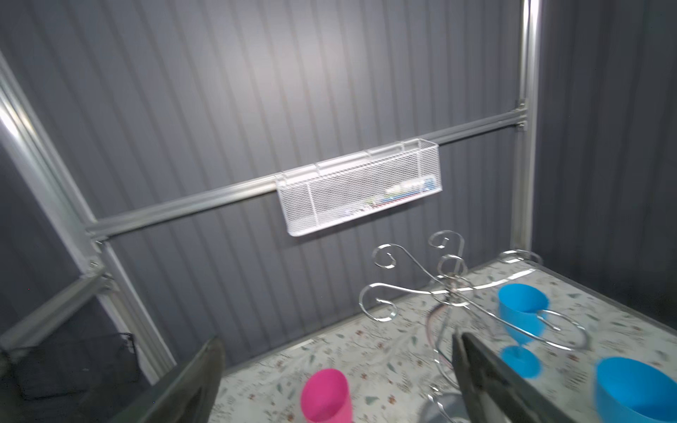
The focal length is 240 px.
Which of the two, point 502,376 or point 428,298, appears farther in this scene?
point 428,298

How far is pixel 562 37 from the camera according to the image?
609mm

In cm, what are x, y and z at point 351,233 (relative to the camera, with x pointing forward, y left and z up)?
(70.6, -3.9, -6.1)

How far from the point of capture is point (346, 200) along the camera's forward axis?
55.8cm

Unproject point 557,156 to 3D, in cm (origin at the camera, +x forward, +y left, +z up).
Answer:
(69.2, -64.1, 15.1)

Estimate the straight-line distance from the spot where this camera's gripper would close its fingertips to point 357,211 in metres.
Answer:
0.47

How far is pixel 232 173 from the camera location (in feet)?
1.90

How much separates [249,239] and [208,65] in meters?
0.39

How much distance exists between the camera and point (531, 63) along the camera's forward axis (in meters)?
0.68

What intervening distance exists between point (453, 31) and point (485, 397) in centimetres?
78.0

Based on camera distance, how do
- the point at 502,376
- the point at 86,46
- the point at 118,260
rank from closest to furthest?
the point at 502,376, the point at 86,46, the point at 118,260

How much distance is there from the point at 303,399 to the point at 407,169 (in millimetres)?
492

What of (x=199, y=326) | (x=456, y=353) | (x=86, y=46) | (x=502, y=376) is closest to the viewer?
(x=502, y=376)

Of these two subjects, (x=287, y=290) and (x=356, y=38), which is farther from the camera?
(x=287, y=290)

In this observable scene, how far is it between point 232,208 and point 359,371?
1.630 ft

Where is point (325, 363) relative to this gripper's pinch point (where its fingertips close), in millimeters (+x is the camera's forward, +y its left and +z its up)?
(540, 34, -329)

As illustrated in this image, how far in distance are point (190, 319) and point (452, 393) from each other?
669 mm

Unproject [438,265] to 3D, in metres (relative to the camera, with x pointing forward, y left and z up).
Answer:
(0.821, -0.345, -0.175)

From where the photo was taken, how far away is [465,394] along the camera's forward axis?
0.09m

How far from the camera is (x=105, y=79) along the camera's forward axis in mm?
477

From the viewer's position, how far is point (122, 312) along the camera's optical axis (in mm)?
567

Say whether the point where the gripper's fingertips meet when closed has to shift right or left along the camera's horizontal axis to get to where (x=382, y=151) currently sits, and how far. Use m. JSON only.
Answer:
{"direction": "right", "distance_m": 0.119}

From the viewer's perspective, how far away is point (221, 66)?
0.51 metres

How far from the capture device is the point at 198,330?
2.170 feet

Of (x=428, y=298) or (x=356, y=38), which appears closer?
(x=356, y=38)

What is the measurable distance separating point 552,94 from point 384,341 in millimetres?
796

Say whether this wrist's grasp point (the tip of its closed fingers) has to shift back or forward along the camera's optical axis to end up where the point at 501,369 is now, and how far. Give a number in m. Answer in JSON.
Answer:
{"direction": "back", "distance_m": 0.022}
